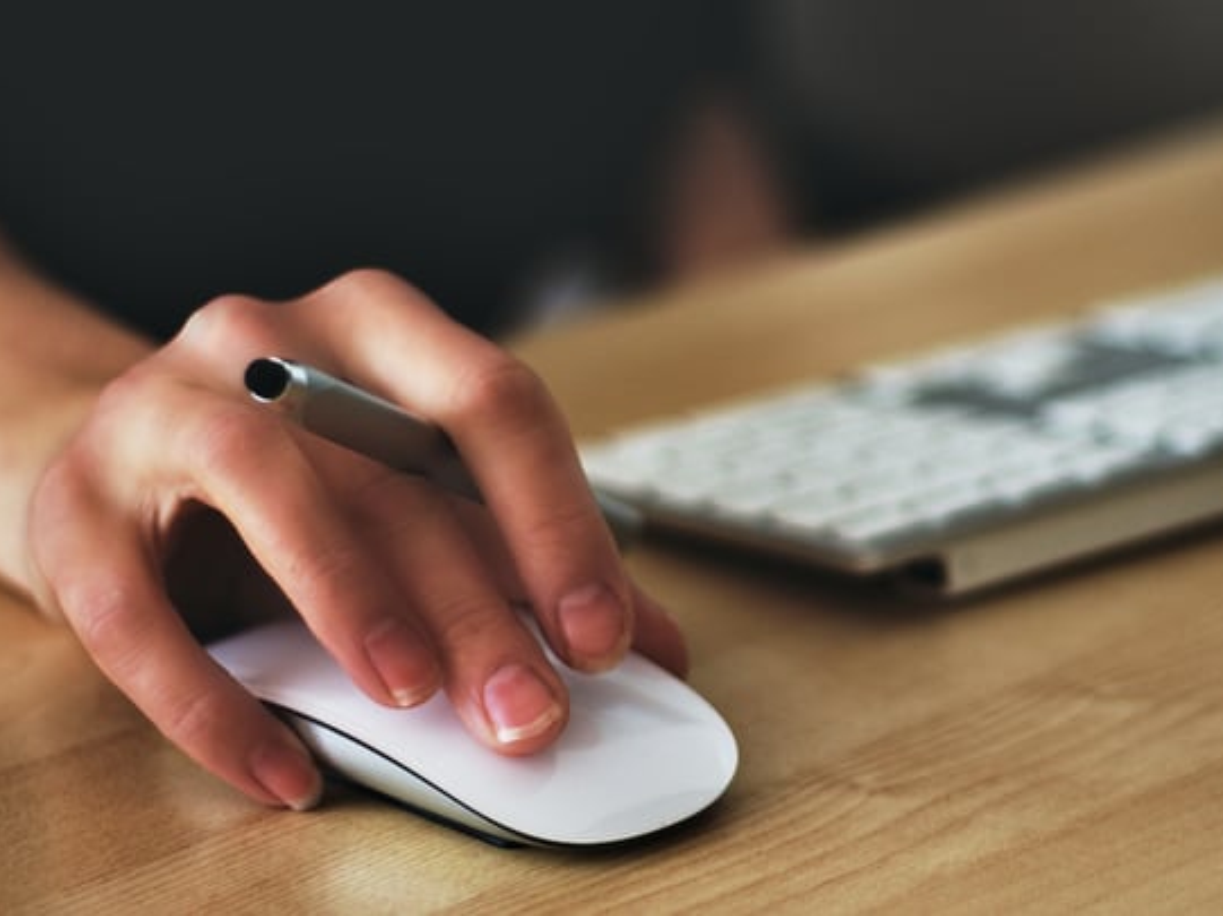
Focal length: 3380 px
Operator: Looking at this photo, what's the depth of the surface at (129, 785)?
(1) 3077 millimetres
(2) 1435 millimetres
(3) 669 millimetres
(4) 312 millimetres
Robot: 3
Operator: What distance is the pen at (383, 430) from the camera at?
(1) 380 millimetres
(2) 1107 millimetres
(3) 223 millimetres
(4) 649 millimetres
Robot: 4
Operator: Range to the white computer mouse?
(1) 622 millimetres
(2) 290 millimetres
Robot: 1
